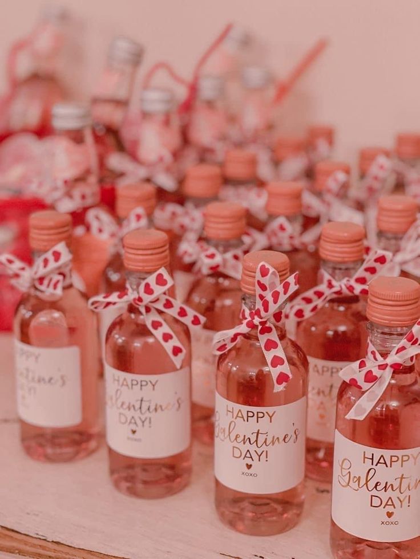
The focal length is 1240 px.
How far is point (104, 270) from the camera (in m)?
0.613
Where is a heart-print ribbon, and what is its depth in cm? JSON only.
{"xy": [264, 322], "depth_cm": 48.2}
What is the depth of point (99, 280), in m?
0.634
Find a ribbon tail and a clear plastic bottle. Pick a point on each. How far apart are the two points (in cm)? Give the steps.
Ribbon tail: pixel (370, 397), depth ≈ 46.2 cm
Clear plastic bottle: pixel (242, 426), depth ≈ 49.2 cm
Gap across the image ≈ 4.9 cm
Depth gap = 49.2 - 46.2 = 3.0 cm
Total distance = √(gap across the image² + depth gap²) = √(4.9² + 3.0²) = 5.7 cm
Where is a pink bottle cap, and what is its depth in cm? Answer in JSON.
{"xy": [256, 261], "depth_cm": 47.8}
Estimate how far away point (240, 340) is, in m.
0.494
